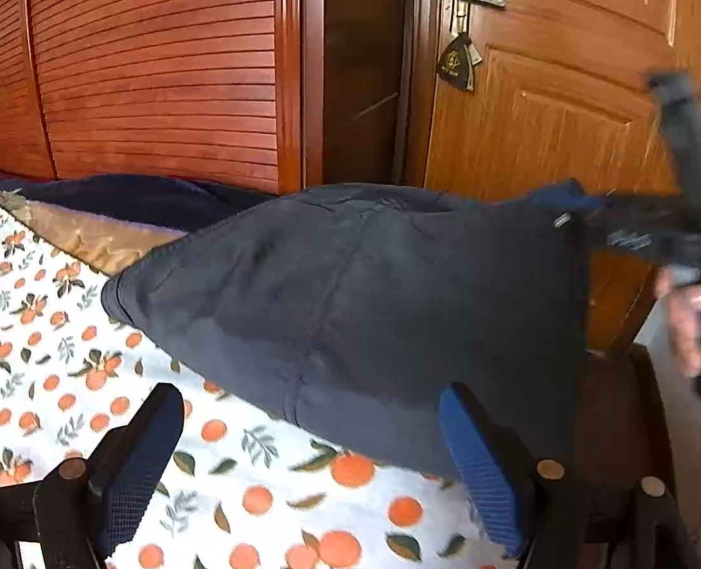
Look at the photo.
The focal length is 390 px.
1. Compare the bedspread located at (2, 346) with the wooden door located at (570, 41): which one is closer to the camera?
the bedspread
2. Estimate depth: the slatted wardrobe located at (143, 28). Say it as you would aloud.
forty-six centimetres
3. The spot at pixel (266, 273) and the spot at pixel (44, 100): which one is nearer to the camera?
the spot at pixel (266, 273)
4. Estimate the distance from the camera to the spot at pixel (152, 268). Say it as you would aloud.
twenty-nine centimetres
5. how far away is the spot at pixel (40, 79) from the camera in this shot
Say it as you would aloud.
fifty-eight centimetres
